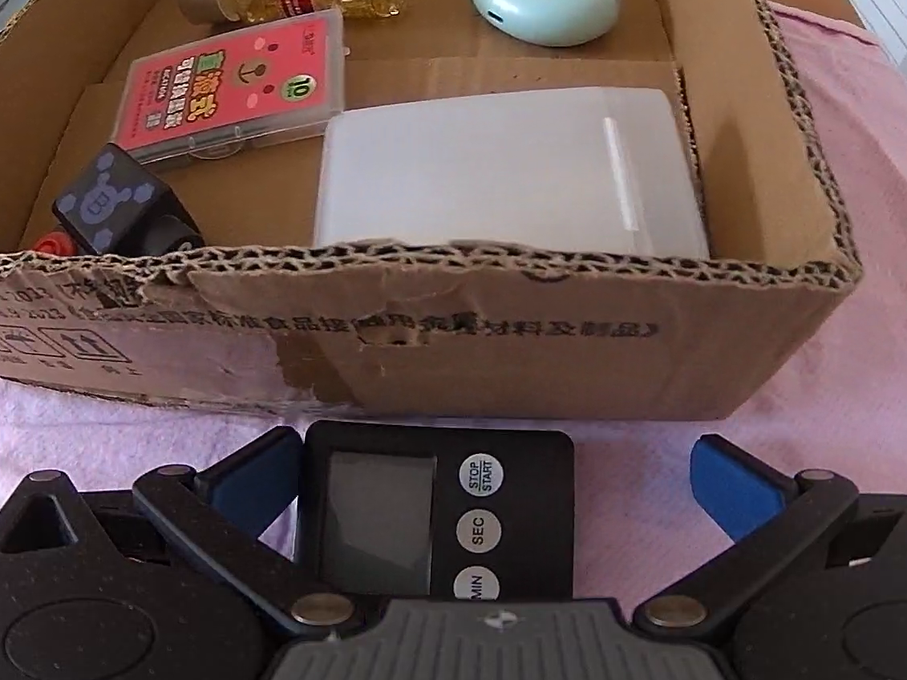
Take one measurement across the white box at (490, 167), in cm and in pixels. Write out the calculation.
Physical size: about 8.5 cm
Opposite edges: (320, 162), (692, 173)
Apparent size = sqrt((692 - 320)^2 + (173 - 162)^2) = 372 px
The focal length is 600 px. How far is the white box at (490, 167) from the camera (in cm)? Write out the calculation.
Depth = focal length * physical size / apparent size = 600 * 8.5 / 372 = 13.7 cm
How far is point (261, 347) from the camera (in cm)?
11.3
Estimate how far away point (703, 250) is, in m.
0.118
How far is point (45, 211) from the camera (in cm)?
17.5
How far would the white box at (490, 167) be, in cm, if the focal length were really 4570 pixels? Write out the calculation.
Depth = focal length * physical size / apparent size = 4570 * 8.5 / 372 = 104.4 cm
